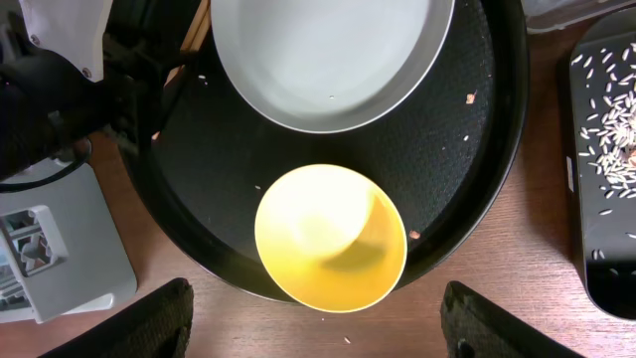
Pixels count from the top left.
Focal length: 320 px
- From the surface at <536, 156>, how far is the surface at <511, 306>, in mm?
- Roughly 125 millimeters
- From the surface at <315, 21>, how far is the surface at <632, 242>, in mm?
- Roughly 283 millimeters
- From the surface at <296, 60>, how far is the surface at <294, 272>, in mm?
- Roughly 184 millimeters
